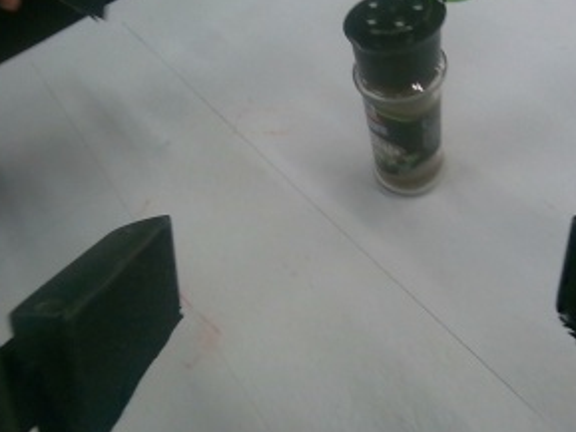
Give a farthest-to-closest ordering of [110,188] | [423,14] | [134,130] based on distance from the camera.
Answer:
[134,130], [110,188], [423,14]

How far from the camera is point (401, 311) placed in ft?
0.69

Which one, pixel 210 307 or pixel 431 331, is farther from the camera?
pixel 210 307

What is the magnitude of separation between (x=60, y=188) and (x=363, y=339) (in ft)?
0.82

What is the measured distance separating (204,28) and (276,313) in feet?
0.94

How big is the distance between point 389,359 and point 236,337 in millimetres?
80

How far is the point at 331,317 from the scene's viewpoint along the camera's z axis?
218mm

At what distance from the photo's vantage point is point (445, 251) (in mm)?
219

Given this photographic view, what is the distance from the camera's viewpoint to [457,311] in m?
0.20

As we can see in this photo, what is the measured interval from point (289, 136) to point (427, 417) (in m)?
0.19

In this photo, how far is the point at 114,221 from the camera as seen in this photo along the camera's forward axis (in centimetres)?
29.8

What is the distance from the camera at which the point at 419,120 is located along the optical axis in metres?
0.19

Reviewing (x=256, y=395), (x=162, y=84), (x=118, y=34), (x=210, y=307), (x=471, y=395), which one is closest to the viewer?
(x=471, y=395)

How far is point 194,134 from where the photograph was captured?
1.060ft

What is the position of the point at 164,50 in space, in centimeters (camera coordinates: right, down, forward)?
(-10.9, -14.7, 39.3)

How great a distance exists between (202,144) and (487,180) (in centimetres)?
19.3

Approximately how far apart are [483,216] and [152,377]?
0.633 ft

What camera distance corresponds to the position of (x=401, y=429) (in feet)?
0.60

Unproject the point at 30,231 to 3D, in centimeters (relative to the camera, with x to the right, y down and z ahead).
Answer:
(-17.7, 1.1, 31.6)

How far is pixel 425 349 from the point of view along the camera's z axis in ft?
0.65

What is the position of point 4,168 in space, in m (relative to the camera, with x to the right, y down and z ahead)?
(-0.224, -0.038, 0.363)

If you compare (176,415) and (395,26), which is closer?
(395,26)

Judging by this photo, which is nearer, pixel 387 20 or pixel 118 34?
pixel 387 20
